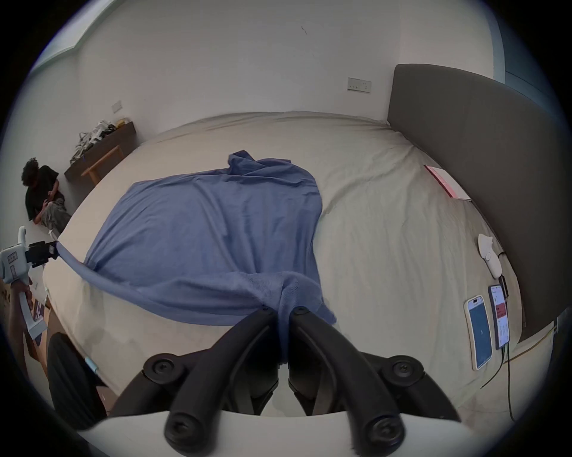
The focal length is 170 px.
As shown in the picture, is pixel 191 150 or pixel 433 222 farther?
pixel 191 150

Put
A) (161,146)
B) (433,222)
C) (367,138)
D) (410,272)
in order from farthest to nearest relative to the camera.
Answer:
1. (161,146)
2. (367,138)
3. (433,222)
4. (410,272)

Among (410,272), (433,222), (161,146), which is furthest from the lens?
(161,146)

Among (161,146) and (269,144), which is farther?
(161,146)

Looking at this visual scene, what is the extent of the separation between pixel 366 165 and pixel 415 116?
65.8 cm

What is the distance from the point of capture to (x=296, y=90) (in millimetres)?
926

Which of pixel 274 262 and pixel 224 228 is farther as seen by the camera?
pixel 224 228

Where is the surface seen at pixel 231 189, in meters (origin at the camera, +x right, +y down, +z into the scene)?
(-0.139, -0.102, 0.410)

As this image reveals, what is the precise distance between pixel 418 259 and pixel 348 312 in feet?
0.60

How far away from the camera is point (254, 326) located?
0.07 m

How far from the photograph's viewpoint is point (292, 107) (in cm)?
102.4

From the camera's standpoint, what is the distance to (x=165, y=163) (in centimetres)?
58.1

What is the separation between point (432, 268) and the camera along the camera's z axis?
245 millimetres

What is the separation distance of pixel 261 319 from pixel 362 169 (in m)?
0.51

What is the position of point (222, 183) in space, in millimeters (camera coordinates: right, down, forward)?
(-174, -123, 428)

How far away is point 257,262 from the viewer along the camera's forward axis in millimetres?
272

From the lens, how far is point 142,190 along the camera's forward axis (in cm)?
45.2

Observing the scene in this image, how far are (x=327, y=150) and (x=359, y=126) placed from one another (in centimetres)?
52.5

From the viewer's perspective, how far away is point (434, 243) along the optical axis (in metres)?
0.28

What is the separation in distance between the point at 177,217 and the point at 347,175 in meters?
0.46

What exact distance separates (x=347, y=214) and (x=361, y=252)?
9.4 cm

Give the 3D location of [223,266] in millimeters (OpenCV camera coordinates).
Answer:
(-106, 64, 267)

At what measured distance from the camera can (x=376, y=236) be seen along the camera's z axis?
302 mm
